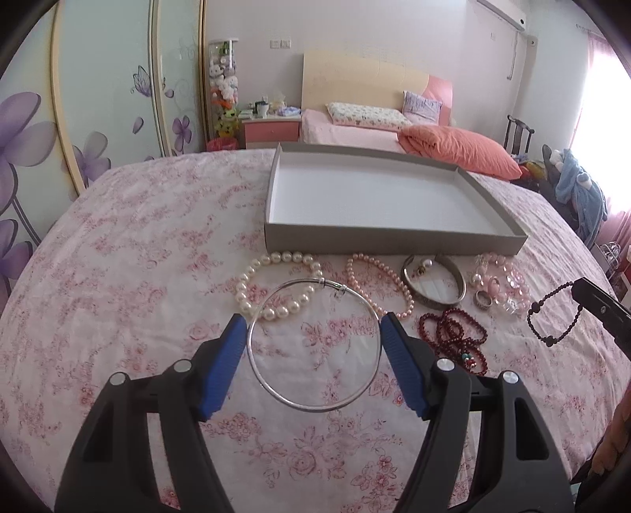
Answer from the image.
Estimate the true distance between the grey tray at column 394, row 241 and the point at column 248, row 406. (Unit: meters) It's about 0.18 meters.
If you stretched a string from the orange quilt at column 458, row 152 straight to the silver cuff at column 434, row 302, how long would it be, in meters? roughly 1.20 meters
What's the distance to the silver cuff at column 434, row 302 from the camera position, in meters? It's roughly 0.18 meters from the lens.
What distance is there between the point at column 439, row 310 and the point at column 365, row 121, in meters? Approximately 1.75 meters.
